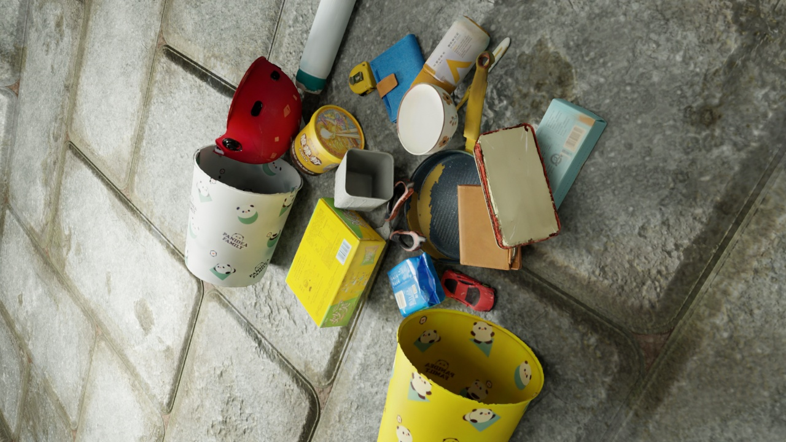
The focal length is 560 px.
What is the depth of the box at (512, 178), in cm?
80.2
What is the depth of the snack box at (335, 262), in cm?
111.0
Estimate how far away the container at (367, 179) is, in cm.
104.7
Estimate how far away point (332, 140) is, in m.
1.065
